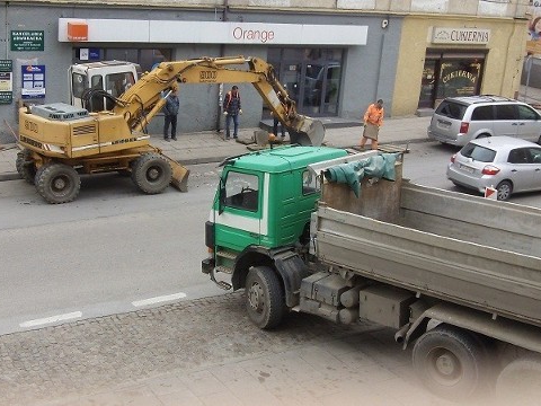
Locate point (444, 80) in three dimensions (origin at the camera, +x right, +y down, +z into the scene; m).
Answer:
(6.04, -4.25, 30.40)

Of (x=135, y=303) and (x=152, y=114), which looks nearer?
(x=135, y=303)

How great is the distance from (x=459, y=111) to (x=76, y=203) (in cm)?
1140

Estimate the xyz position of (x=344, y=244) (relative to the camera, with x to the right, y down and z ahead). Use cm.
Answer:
(90, 50, 1060)

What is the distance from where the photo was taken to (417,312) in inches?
410

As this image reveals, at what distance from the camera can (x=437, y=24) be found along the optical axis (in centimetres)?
2899

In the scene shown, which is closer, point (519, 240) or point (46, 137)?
point (519, 240)

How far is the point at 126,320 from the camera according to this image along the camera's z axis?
1209cm

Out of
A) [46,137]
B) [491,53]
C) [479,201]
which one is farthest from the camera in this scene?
[491,53]

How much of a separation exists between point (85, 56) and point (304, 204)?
43.1 ft

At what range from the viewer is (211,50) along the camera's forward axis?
978 inches

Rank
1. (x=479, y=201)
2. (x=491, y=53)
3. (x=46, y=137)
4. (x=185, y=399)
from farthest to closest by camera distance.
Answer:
(x=491, y=53) > (x=46, y=137) > (x=479, y=201) > (x=185, y=399)

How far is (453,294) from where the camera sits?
982cm

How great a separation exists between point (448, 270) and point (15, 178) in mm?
12839

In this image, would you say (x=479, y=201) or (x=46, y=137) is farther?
(x=46, y=137)

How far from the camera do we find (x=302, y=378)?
10604 millimetres

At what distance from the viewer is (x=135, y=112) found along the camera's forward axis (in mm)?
18494

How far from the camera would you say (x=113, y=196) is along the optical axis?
1859 centimetres

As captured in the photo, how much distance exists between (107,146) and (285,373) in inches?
344

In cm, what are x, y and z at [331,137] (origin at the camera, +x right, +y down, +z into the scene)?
(184, -197, 2609)

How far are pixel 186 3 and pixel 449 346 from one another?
16234mm

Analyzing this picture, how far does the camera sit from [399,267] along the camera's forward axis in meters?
10.2

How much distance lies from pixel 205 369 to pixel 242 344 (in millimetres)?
949
